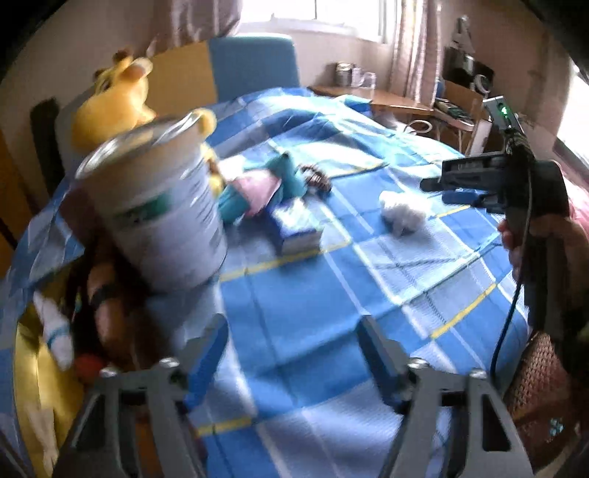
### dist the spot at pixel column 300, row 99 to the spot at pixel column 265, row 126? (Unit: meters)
approximately 0.191 meters

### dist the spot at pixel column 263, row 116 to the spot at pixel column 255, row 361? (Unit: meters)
approximately 0.594 meters

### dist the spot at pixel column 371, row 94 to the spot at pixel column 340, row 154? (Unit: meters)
approximately 0.927 meters

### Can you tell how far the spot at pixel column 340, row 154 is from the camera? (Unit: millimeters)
approximately 436 millimeters

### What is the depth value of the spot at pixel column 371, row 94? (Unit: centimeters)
approximately 95.8 centimeters

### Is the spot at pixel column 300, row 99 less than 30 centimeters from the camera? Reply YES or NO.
NO

